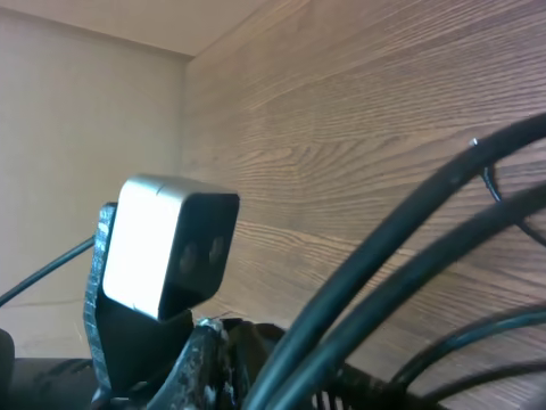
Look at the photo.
Identify the one closer to the camera: the spot at pixel 372,55 or the spot at pixel 79,92. Answer: The spot at pixel 372,55.
What's the depth to the spot at pixel 55,317 in m? Answer: Approx. 0.814 meters.
Estimate how far from the lens the spot at pixel 345,252 is. I need it in m. Answer: Approx. 0.467 meters.
